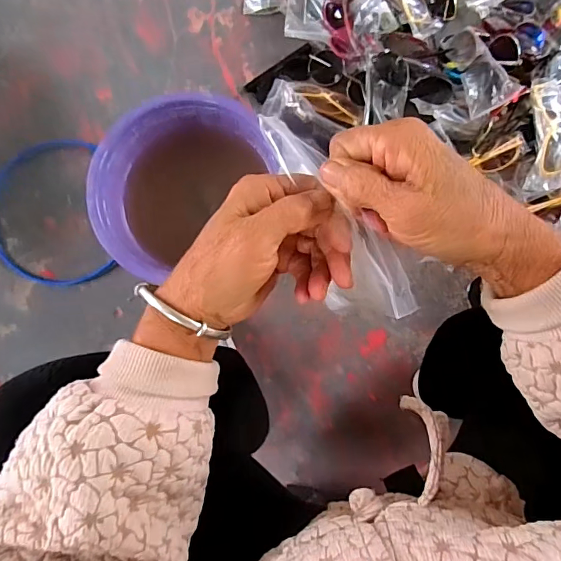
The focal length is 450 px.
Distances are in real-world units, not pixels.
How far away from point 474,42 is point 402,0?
0.509 feet

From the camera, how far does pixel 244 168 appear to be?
720mm

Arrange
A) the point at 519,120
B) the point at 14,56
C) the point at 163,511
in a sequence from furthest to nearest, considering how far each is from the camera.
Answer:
the point at 14,56
the point at 519,120
the point at 163,511

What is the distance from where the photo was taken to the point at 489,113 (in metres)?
0.672

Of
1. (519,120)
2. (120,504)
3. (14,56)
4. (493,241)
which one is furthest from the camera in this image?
(14,56)

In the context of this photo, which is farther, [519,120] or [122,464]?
[519,120]

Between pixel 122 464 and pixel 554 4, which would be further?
pixel 554 4

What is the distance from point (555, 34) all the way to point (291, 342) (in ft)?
2.187

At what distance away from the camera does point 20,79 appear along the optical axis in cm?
82.8

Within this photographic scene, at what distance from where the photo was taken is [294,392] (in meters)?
0.723

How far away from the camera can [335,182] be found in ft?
0.774

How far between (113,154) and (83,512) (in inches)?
22.85

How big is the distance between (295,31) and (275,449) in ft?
2.294

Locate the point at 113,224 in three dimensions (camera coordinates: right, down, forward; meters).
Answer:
(-0.250, -0.086, 0.696)

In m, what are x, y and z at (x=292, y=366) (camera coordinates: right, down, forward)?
(0.023, 0.139, 0.729)

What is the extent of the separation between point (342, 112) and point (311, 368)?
429mm

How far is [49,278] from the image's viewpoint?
775mm

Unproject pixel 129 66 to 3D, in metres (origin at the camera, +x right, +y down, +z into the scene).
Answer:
(-0.270, -0.389, 0.819)

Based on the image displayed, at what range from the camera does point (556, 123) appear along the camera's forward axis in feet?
2.080

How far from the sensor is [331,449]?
70.8 centimetres

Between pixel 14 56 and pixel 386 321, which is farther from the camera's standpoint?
pixel 14 56

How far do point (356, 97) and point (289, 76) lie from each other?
0.414ft

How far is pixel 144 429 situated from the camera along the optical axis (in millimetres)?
237
